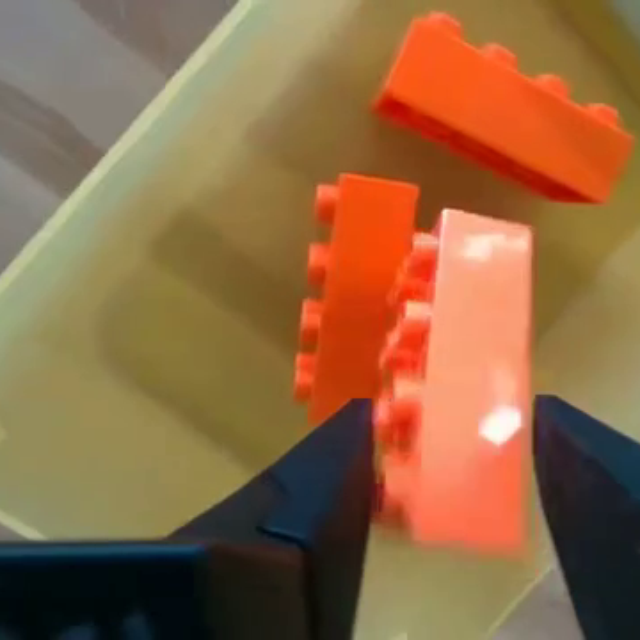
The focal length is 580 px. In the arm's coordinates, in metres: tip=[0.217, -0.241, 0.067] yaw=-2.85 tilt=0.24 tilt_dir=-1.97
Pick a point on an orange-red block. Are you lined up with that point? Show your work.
Orange-red block: pixel (459, 384)
Going straight down, the gripper lands at: (460, 420)
Offset right in the image ≈ -0.003 m
Offset up in the image ≈ 0.010 m
Image right, in the arm's axes = (cos(yaw), sin(yaw)) = (cos(-2.85), sin(-2.85)) = (-0.958, -0.287)
Image up, in the arm's axes = (-sin(yaw), cos(yaw)) = (0.287, -0.958)
Move = offset right × image right + offset up × image up = -0.003 × (-0.958, -0.287) + 0.010 × (0.287, -0.958) = (0.006, -0.009) m
Target = tip + move = (0.217, -0.241) + (0.006, -0.009) = (0.223, -0.250) m
Distance to move = √(0.006² + (-0.009)²) = 0.011 m
Lined up (within 0.02 m)? 0.011 < 0.02, so yes
